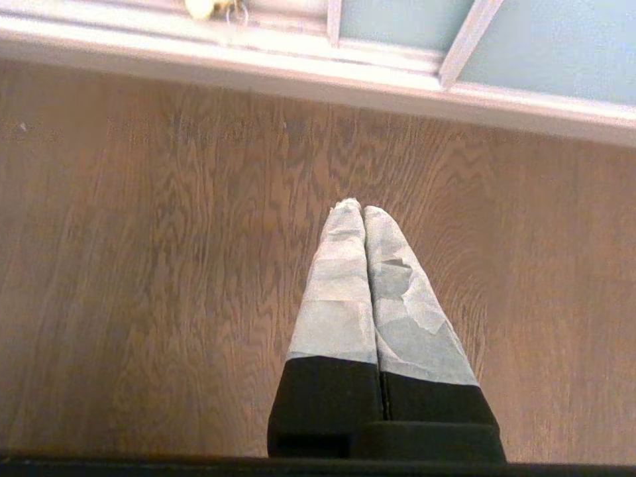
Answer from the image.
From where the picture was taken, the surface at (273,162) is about 70 cm away.
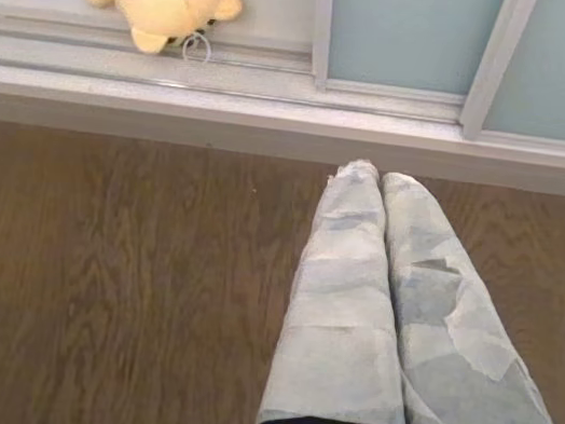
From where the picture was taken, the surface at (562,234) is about 82 cm away.
